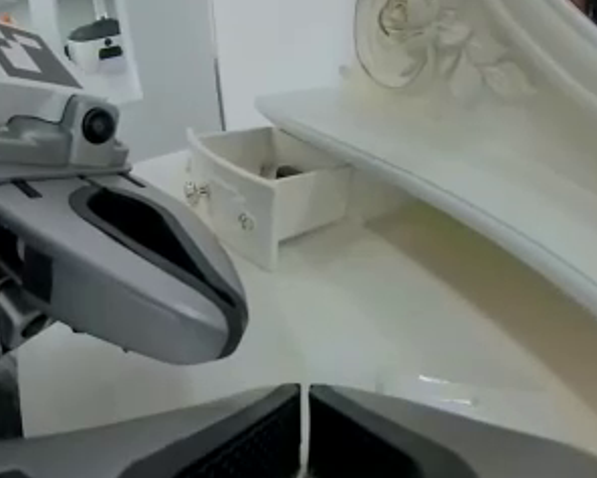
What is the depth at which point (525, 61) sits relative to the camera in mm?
179

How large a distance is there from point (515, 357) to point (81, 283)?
250 mm

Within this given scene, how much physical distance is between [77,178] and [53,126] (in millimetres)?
28

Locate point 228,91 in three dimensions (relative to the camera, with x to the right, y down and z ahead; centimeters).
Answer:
(-22.1, -46.0, 88.9)

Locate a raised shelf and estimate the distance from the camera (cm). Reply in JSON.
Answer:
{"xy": [573, 249], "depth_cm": 12.9}

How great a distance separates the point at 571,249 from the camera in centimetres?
12.9

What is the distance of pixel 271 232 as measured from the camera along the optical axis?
0.745ft

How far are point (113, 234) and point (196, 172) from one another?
0.189 meters

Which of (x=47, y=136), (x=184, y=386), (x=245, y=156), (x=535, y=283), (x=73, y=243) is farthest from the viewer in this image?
(x=245, y=156)

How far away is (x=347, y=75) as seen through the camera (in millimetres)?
362

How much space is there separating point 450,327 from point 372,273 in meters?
0.076

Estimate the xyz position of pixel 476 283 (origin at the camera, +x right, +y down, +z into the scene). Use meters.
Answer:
(0.151, 0.039, 0.236)

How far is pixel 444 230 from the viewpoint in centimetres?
29.0

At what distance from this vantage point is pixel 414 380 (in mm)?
176

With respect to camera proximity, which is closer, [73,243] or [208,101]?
[73,243]

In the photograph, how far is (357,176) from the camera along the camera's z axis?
27.4cm

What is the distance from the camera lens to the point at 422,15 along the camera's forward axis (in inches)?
9.06

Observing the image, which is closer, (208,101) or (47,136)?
(47,136)
